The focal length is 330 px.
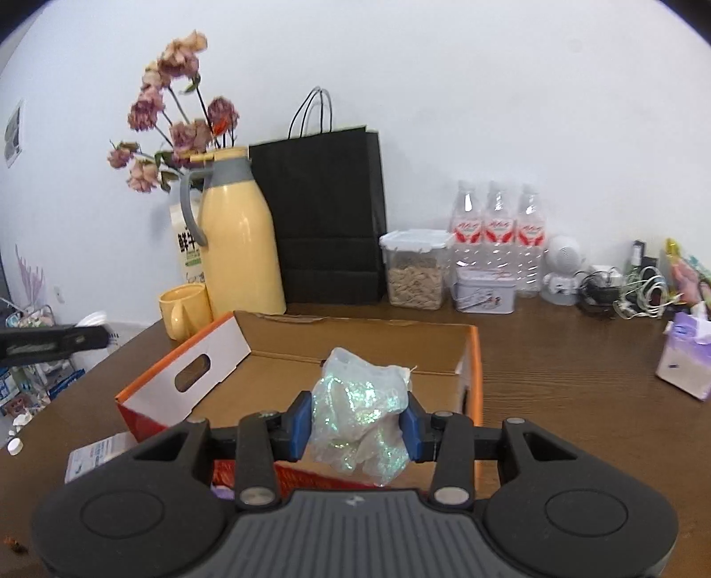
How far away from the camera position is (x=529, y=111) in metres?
0.488

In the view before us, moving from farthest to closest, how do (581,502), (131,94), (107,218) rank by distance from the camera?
1. (107,218)
2. (131,94)
3. (581,502)

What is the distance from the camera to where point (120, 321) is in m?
1.071

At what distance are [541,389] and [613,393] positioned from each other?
0.344ft

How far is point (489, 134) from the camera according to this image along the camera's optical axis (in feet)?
1.759

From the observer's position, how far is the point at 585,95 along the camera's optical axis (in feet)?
1.401

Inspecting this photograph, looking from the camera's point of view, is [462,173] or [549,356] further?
[462,173]

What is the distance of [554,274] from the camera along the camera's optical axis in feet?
1.902

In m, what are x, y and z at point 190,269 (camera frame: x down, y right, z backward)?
(-0.108, -0.350, -0.633)

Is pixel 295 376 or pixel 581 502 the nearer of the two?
pixel 581 502

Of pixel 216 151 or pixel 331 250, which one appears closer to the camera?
pixel 216 151

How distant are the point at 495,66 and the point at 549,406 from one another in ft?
2.027

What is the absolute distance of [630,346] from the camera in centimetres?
40.3

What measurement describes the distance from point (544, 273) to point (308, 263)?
0.481m

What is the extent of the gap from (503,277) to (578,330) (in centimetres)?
16.6

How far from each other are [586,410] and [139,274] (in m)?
1.212

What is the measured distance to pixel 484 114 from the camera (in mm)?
520

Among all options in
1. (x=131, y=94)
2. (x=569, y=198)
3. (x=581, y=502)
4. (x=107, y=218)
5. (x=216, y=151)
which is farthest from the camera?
(x=107, y=218)

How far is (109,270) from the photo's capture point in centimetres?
97.6

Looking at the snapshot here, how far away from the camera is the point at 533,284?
59.3 centimetres

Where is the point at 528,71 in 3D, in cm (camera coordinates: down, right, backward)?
(-49.3, 34.0, -44.7)

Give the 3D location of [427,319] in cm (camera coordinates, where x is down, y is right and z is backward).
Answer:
(-0.2, 12.0, -55.3)

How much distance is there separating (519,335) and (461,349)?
0.165 m
